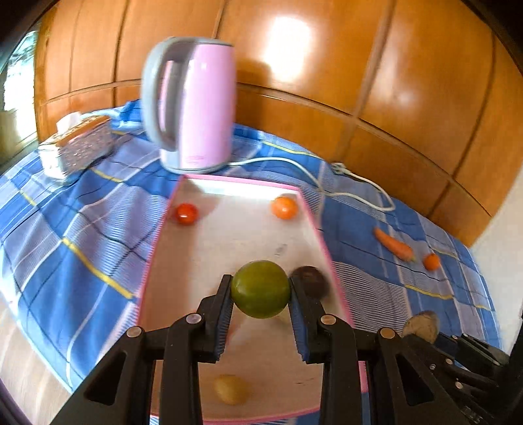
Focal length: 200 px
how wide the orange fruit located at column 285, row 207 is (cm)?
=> Probably around 4.1 cm.
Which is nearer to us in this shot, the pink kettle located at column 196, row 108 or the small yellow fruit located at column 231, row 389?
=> the small yellow fruit
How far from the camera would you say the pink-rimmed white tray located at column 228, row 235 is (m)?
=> That's 0.252 m.
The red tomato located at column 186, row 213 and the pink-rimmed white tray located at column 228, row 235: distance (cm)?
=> About 6.1 cm, straight-line.
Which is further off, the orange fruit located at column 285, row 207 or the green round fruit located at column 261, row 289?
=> The orange fruit is further.
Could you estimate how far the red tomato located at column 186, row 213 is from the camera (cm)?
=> 23.8 cm.
